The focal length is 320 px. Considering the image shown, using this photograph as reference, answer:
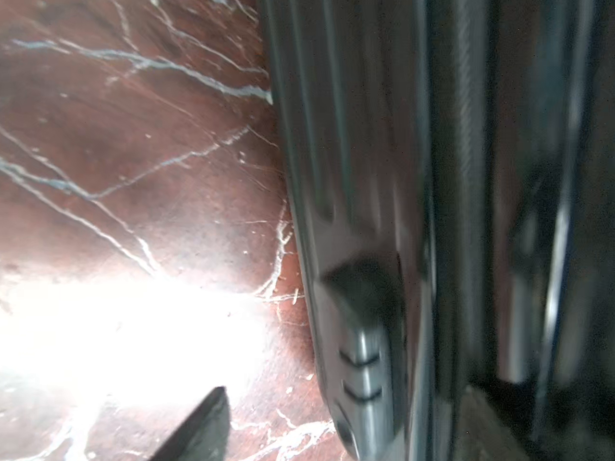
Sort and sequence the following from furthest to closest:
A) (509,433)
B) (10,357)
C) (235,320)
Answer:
(235,320) → (10,357) → (509,433)

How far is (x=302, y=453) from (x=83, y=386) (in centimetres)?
15.0

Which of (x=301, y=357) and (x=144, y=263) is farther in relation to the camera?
(x=301, y=357)

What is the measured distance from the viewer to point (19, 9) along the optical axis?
0.113m

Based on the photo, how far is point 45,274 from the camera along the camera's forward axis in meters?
0.136

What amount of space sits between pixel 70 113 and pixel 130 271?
6.2 centimetres

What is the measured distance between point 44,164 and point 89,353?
0.074 meters

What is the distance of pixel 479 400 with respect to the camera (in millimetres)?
81

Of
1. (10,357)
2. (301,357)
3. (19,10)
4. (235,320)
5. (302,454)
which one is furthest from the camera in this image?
(302,454)

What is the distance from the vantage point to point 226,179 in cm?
16.0

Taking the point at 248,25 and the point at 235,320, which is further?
the point at 235,320

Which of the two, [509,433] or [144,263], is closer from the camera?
[509,433]

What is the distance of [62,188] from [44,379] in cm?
7.3

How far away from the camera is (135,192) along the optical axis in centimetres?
14.3

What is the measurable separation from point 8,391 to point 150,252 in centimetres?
6.7

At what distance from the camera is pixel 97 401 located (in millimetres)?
157

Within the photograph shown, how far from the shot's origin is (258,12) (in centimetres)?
14.7

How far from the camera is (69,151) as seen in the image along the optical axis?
129 millimetres

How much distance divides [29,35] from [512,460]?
17.8 cm

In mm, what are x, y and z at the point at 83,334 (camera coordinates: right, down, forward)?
(-91, 40, 148)

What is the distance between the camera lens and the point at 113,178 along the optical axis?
0.453 ft

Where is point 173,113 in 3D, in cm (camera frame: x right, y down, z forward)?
(-5.6, -4.7, 14.2)

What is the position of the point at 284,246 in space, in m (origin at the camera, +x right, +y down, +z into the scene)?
(-0.012, 0.008, 0.185)
